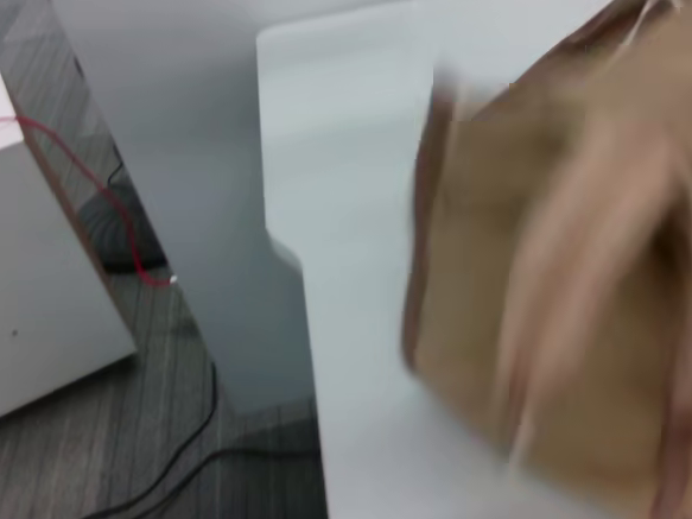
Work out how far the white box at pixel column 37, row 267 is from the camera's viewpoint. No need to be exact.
1.3 meters
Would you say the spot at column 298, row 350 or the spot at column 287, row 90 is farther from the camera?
The spot at column 298, row 350
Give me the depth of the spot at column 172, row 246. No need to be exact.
1.0 meters
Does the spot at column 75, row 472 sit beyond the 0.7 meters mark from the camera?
Yes
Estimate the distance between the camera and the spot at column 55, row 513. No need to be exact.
1.3 meters
